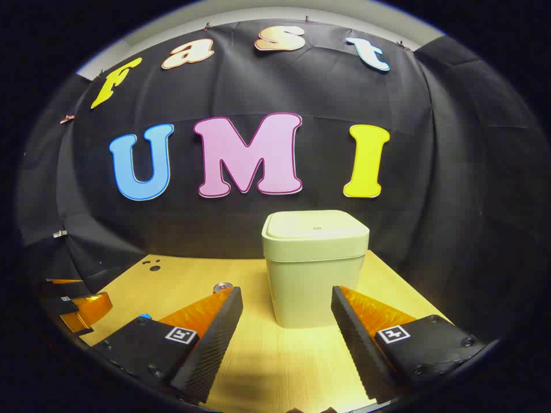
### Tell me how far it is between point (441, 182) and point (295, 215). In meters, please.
0.642 m

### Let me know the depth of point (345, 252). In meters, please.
0.292 m

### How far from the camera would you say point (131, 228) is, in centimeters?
66.2 cm

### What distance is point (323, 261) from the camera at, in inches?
11.8 in

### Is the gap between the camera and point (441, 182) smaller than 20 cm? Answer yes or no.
No

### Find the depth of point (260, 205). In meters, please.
0.638 m

